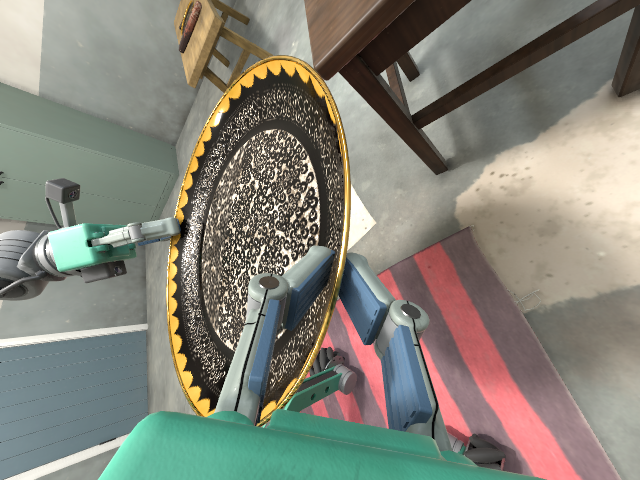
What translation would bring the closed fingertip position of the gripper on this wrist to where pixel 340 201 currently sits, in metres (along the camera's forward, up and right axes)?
(0.015, 0.042, 0.005)

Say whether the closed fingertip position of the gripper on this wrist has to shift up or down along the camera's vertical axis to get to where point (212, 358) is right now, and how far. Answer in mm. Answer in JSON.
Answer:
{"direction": "down", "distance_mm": 102}

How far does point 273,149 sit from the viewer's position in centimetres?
22.4

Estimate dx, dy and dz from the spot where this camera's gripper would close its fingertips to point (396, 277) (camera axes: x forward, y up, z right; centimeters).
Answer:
(52.7, -8.4, 20.2)

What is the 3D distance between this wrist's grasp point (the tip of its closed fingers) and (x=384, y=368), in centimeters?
4.9

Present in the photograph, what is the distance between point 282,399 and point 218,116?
29.2 cm

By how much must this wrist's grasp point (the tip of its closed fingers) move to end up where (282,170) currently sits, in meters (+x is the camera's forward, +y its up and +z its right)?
(0.083, 0.080, -0.040)

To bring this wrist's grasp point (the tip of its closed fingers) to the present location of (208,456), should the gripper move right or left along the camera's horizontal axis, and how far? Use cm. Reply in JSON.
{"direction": "left", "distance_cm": 2.3}

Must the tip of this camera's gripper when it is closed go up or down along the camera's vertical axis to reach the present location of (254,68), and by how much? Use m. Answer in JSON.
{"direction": "up", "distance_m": 0.174}

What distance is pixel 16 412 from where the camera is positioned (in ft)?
5.059

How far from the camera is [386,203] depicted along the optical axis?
0.704 meters

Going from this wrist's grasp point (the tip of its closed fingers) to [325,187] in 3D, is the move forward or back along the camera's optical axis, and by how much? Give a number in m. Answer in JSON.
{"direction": "forward", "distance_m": 0.040}

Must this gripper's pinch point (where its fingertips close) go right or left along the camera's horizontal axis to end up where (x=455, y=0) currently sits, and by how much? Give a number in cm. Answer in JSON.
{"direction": "right", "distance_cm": 14.0}

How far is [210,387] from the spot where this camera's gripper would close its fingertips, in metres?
0.185

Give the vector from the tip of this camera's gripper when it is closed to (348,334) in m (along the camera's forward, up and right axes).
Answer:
(0.609, -0.272, 0.080)

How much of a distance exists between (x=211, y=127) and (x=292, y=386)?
0.967ft

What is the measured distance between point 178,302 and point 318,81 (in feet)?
0.984

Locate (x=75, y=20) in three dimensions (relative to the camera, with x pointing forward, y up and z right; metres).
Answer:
(1.542, 1.420, -1.582)

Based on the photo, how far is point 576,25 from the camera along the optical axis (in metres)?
0.299

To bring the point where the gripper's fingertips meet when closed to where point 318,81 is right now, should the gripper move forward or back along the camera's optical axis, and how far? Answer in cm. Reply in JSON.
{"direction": "forward", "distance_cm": 1.8}
